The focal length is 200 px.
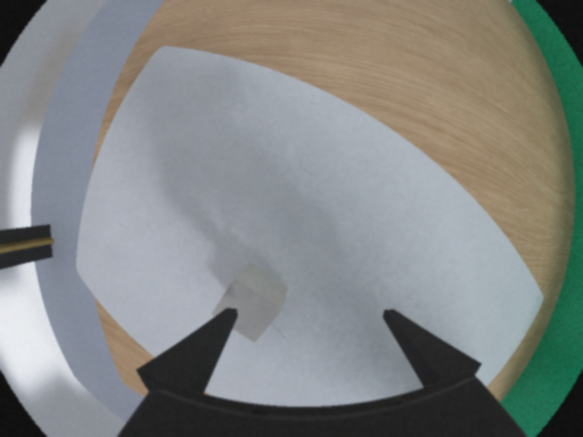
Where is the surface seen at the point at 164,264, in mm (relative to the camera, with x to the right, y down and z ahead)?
(-105, 38, 144)

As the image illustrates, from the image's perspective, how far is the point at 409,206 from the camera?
0.414 feet

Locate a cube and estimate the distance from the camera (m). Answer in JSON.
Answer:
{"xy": [253, 301], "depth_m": 0.105}

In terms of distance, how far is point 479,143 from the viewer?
0.12 meters

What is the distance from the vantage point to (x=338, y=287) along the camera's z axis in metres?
0.13

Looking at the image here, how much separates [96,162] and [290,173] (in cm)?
21.9

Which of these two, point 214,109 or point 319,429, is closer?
point 319,429

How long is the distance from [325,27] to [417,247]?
19.8cm

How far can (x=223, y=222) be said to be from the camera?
13.7 cm

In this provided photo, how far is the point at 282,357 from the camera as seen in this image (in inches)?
5.54

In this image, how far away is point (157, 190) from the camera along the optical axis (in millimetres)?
140

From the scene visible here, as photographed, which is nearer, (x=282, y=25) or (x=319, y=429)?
(x=319, y=429)

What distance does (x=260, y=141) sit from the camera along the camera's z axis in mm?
131

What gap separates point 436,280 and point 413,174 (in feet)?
0.28

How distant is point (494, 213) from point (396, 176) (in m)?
0.12

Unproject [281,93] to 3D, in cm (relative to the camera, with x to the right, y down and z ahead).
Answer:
(-0.7, -9.0, 12.8)

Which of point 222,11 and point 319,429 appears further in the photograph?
point 222,11

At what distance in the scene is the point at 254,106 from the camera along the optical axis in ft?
0.43
